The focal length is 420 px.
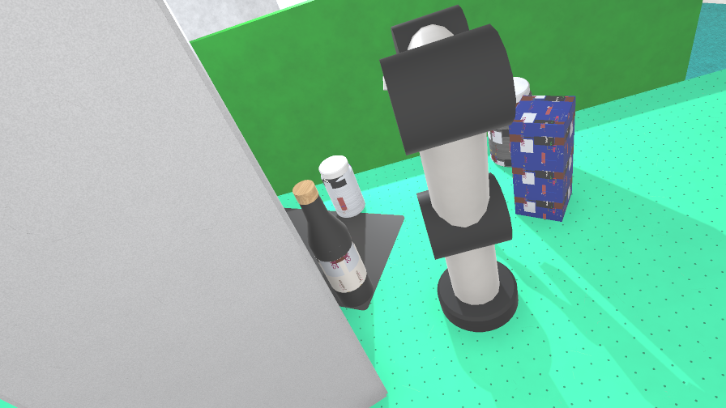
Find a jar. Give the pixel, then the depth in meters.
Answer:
(342,186), 0.774 meters

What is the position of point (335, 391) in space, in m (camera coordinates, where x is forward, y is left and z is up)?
(0.496, 0.033, -0.221)

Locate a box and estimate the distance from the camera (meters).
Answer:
(543, 155), 0.607 meters

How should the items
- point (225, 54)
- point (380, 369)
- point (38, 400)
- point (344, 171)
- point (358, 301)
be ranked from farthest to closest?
point (225, 54)
point (344, 171)
point (358, 301)
point (380, 369)
point (38, 400)

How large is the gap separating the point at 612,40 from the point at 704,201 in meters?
0.673

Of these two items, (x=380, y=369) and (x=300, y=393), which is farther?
(x=380, y=369)

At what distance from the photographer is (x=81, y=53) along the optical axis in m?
0.228

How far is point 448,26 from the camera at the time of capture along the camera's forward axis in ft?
1.744

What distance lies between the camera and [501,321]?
1.862 feet

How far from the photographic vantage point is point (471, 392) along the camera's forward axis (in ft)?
1.729

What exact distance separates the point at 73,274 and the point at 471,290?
43.6 centimetres

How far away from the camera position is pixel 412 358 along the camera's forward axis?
22.91 inches

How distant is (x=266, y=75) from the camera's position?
111.7 cm

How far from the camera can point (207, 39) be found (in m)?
1.046

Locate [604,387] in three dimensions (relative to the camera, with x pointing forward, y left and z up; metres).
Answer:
(0.488, -0.280, -0.212)

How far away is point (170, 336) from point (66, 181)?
0.157 m

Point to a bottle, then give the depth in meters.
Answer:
(334,248), 0.584 meters

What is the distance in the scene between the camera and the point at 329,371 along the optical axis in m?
0.472

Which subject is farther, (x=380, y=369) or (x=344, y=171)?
(x=344, y=171)
